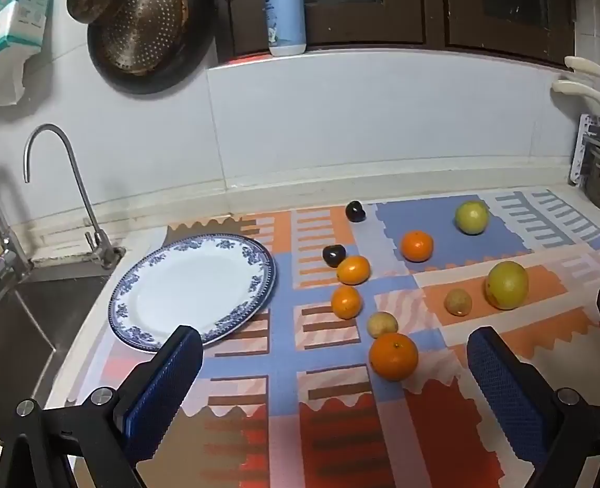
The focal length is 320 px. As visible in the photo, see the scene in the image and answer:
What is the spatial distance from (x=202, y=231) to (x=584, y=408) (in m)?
0.499

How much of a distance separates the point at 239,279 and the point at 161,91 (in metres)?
0.320

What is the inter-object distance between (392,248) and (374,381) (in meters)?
0.198

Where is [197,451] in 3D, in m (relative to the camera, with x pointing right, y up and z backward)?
(-0.085, -0.162, -0.205)

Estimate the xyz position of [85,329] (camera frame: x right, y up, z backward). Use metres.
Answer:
(-0.276, -0.108, -0.333)

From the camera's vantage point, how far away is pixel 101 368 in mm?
279

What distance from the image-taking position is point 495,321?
0.271m

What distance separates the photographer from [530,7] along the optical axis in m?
0.386

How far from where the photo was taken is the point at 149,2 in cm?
31.7

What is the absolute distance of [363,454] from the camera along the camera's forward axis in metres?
0.192

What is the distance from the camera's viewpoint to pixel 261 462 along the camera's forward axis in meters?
0.196

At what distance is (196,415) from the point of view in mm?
234

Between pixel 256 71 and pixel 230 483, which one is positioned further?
pixel 256 71

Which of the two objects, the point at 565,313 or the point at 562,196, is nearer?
the point at 565,313

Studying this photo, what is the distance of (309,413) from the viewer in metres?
0.228

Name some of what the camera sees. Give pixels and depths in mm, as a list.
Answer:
- patterned mat (338, 457): 192 mm
- soap bottle (284, 7): 378 mm
- blue-rimmed white plate (192, 290): 375 mm

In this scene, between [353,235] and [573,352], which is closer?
[573,352]

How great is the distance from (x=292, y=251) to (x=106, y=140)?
1.257 feet
